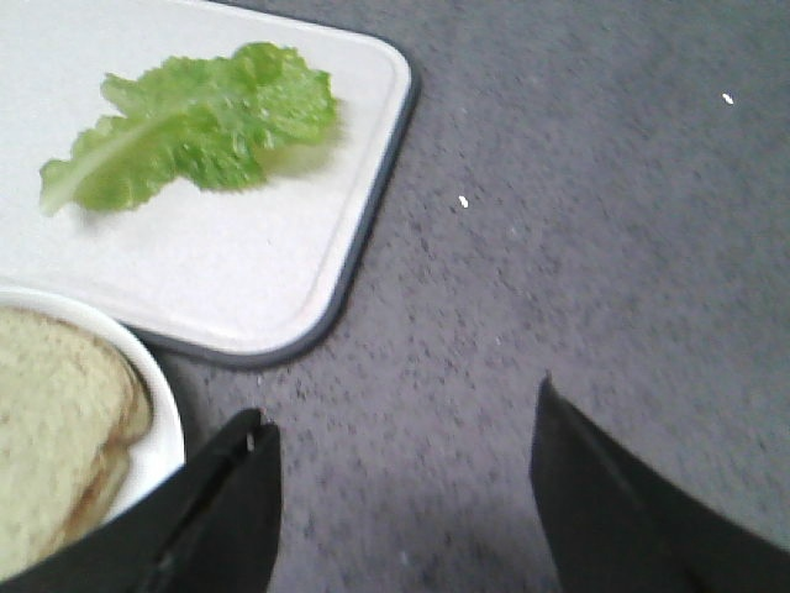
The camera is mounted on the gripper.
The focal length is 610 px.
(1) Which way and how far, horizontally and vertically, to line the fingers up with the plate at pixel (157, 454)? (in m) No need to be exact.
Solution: 0.09 m to the left / 0.07 m down
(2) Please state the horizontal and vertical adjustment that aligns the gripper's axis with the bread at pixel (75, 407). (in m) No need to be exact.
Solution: 0.13 m to the left / 0.06 m down
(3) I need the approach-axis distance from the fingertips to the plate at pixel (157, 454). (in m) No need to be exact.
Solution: roughly 0.10 m
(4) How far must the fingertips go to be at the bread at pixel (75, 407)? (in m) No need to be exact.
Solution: roughly 0.17 m
